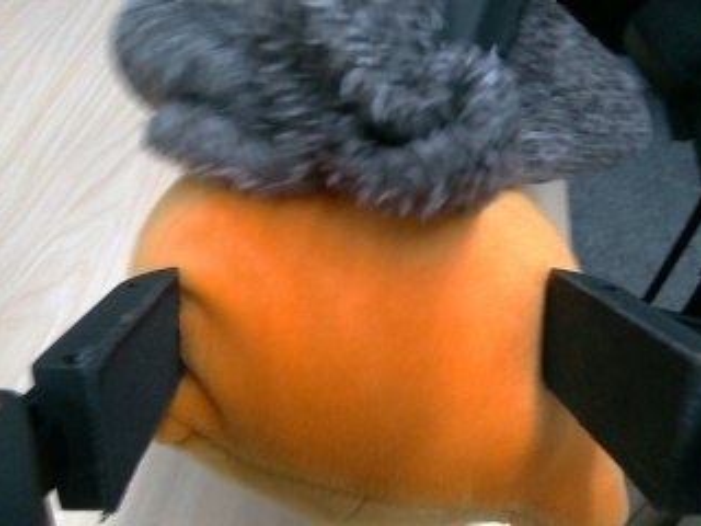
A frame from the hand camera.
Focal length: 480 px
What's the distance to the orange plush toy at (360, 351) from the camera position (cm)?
8
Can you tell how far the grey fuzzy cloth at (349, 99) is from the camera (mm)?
86
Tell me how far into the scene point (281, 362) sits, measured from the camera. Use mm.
84
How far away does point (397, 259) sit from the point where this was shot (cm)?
9
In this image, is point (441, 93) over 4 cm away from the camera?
yes
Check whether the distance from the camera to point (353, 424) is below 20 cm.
yes
